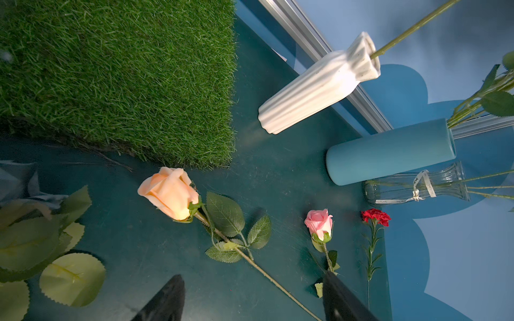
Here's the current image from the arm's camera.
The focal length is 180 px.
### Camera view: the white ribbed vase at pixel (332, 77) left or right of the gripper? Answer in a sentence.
In this image, the white ribbed vase at pixel (332, 77) sits on the gripper's right.

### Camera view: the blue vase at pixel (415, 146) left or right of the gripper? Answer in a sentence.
In this image, the blue vase at pixel (415, 146) sits on the gripper's right.

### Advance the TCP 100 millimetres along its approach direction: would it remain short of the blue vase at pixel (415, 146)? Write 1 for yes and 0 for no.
1

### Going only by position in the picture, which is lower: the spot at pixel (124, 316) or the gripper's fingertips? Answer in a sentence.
The spot at pixel (124, 316) is lower in the picture.

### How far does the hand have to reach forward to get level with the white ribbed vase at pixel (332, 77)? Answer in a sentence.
The fingertips would draw level with the white ribbed vase at pixel (332, 77) after a forward move of 7.1 inches.

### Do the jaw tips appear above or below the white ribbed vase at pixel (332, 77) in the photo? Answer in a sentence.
In the photo, the jaw tips are below the white ribbed vase at pixel (332, 77).

